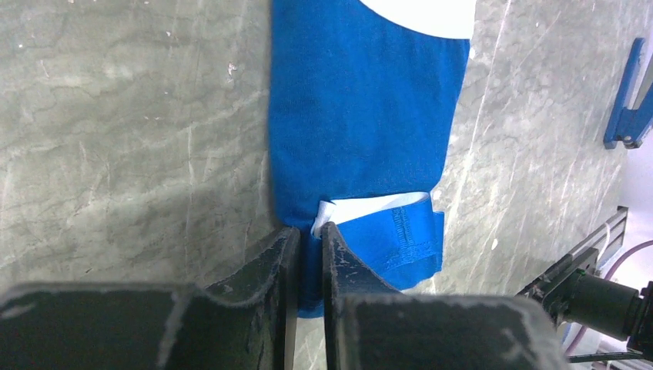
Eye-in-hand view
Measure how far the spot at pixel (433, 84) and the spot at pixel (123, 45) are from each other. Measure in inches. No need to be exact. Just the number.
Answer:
5
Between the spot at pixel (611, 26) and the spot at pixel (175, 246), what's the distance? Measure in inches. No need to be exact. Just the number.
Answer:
20
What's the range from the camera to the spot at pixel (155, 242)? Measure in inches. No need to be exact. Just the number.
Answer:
5
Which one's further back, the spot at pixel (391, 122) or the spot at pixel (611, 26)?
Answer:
spot at pixel (611, 26)
